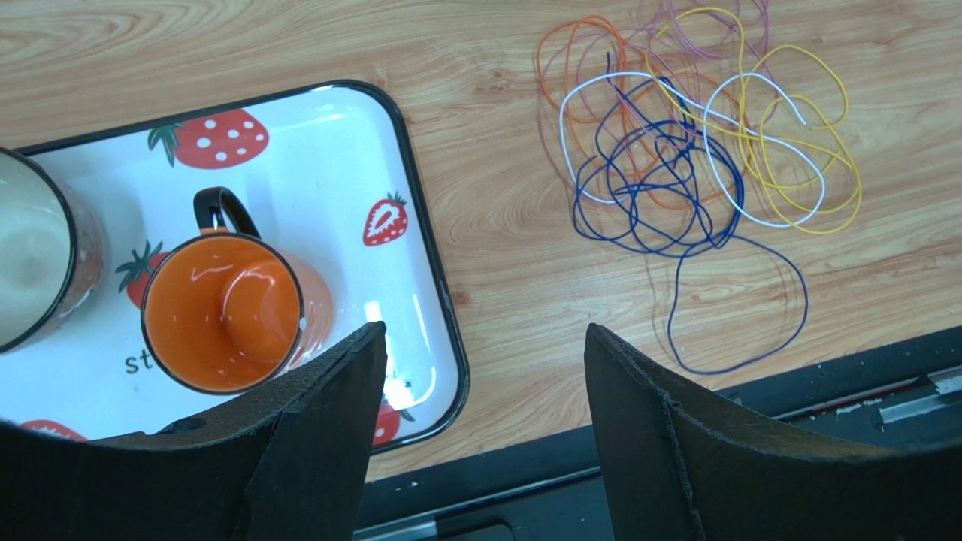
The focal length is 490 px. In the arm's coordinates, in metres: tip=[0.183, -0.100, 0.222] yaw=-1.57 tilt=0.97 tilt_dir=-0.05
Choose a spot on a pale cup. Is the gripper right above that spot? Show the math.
Pale cup: pixel (28, 259)
Where the gripper would land: (464, 327)
Gap right in the picture ≈ -0.298 m
Gap up in the picture ≈ 0.043 m
Picture right, in the arm's axes = (cos(yaw), sin(yaw)) = (cos(-1.57), sin(-1.57)) = (0.001, -1.000)
Picture up, in the arm's axes = (-sin(yaw), cos(yaw)) = (1.000, 0.001)
Move = gap right * picture right + gap up * picture up = -0.298 * (0.001, -1.000) + 0.043 * (1.000, 0.001) = (0.043, 0.298) m
Goal = tip + move = (0.183, -0.100) + (0.043, 0.298) = (0.226, 0.198) m
Length of the move = sqrt(0.043^2 + 0.298^2) = 0.301 m
Lined up (within 0.02 m)? 0.301 >= 0.02, so no
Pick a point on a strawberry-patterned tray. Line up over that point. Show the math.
Strawberry-patterned tray: pixel (339, 146)
Where the gripper would land: (464, 327)
Gap right in the picture ≈ -0.095 m
Gap up in the picture ≈ 0.132 m
Picture right, in the arm's axes = (cos(yaw), sin(yaw)) = (cos(-1.57), sin(-1.57)) = (0.001, -1.000)
Picture up, in the arm's axes = (-sin(yaw), cos(yaw)) = (1.000, 0.001)
Move = gap right * picture right + gap up * picture up = -0.095 * (0.001, -1.000) + 0.132 * (1.000, 0.001) = (0.132, 0.095) m
Goal = tip + move = (0.183, -0.100) + (0.132, 0.095) = (0.315, -0.005) m
Length of the move = sqrt(0.132^2 + 0.095^2) = 0.163 m
Lined up before the move (within 0.02 m)? 0.163 >= 0.02, so no
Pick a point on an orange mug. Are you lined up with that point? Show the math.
Orange mug: pixel (222, 310)
Where the gripper would land: (464, 327)
Gap right in the picture ≈ -0.168 m
Gap up in the picture ≈ 0.010 m
Picture right, in the arm's axes = (cos(yaw), sin(yaw)) = (cos(-1.57), sin(-1.57)) = (0.001, -1.000)
Picture up, in the arm's axes = (-sin(yaw), cos(yaw)) = (1.000, 0.001)
Move = gap right * picture right + gap up * picture up = -0.168 * (0.001, -1.000) + 0.010 * (1.000, 0.001) = (0.010, 0.168) m
Goal = tip + move = (0.183, -0.100) + (0.010, 0.168) = (0.193, 0.068) m
Length of the move = sqrt(0.010^2 + 0.168^2) = 0.168 m
Lined up (within 0.02 m)? 0.168 >= 0.02, so no
